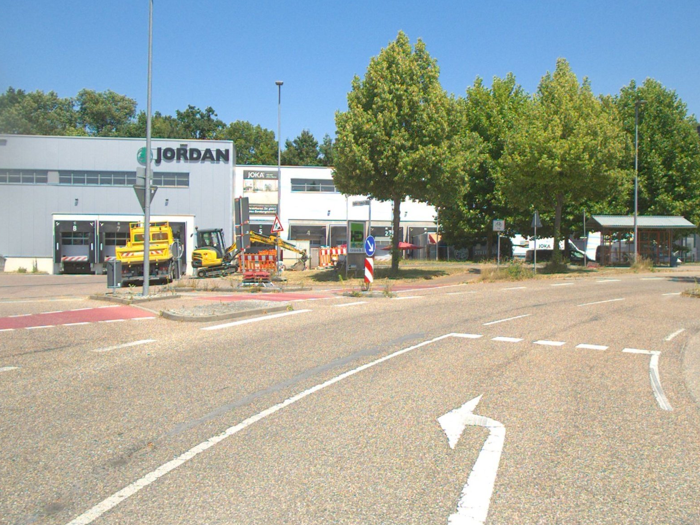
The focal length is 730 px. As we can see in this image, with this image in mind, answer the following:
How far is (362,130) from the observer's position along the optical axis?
101 ft

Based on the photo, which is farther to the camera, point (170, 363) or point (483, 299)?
point (483, 299)

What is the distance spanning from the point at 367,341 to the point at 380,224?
5894 cm

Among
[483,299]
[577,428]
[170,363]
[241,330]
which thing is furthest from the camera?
[483,299]

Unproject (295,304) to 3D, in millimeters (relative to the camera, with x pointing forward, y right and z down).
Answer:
(18550, -1403, 1018)

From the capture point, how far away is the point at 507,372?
9508 mm

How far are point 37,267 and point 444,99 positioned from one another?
43081 mm

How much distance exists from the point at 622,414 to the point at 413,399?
6.84 feet

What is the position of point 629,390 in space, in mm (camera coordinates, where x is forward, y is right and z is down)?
(8451, 3266, 1427)

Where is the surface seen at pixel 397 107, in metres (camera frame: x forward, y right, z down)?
(31.62, 2.08, -6.45)

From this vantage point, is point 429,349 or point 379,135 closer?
point 429,349

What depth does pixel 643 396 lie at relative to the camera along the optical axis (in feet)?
26.6

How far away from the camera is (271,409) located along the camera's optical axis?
702 centimetres

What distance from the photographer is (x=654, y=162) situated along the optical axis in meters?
42.4

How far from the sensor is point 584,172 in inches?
1237

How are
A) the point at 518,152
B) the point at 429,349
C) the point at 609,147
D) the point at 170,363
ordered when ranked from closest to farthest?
1. the point at 170,363
2. the point at 429,349
3. the point at 609,147
4. the point at 518,152

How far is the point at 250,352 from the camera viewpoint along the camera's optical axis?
10649 mm

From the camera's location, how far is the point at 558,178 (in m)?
32.4

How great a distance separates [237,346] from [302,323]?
3.34 metres

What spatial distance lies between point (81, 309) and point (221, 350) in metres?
8.21

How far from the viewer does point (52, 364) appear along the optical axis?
955 centimetres

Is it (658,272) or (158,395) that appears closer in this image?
(158,395)

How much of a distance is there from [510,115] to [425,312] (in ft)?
92.8
